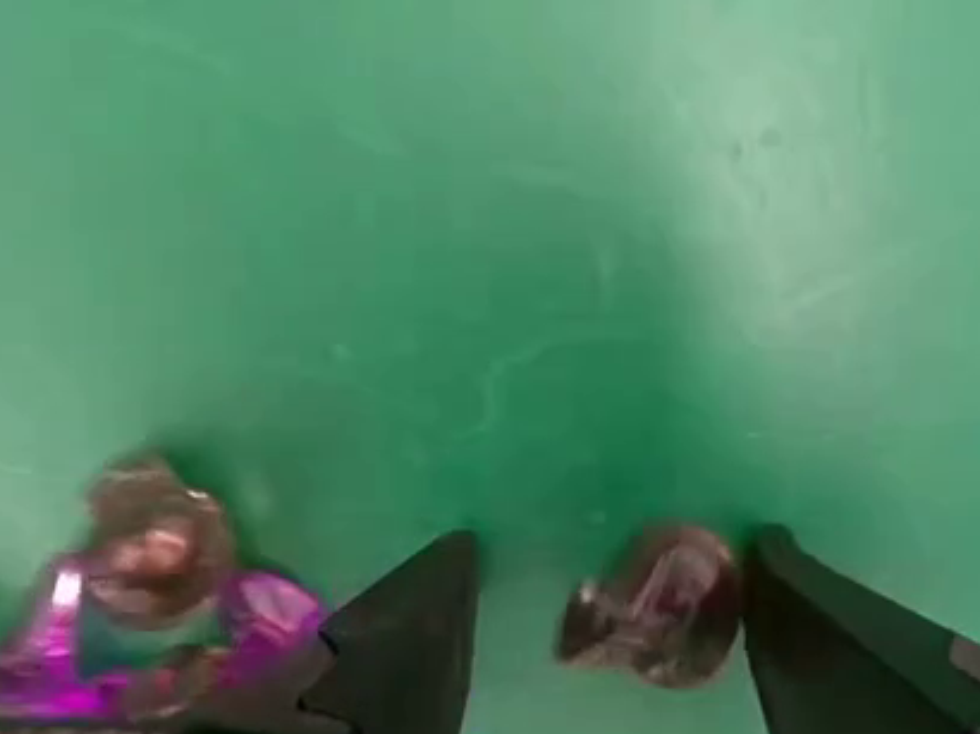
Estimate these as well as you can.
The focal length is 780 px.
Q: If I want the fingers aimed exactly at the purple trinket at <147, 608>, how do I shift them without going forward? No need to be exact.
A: Left: 0.07 m, down: 0.00 m
